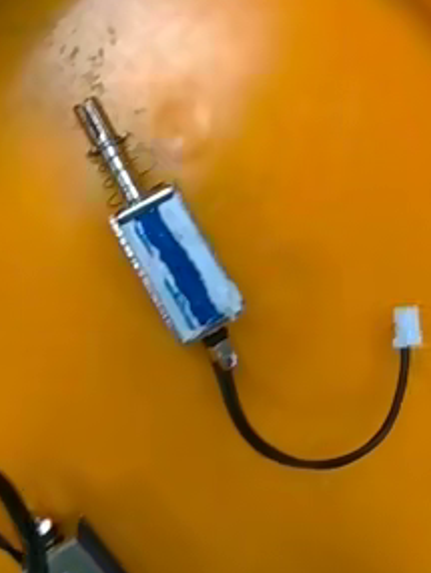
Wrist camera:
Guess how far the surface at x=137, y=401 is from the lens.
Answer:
17.7 cm
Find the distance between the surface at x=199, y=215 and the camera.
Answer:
17.4 cm
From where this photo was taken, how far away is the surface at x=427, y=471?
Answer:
18.3 cm
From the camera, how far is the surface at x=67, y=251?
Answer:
17.3 cm
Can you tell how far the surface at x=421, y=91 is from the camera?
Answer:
17.6 cm
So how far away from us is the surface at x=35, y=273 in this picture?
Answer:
17.3 cm
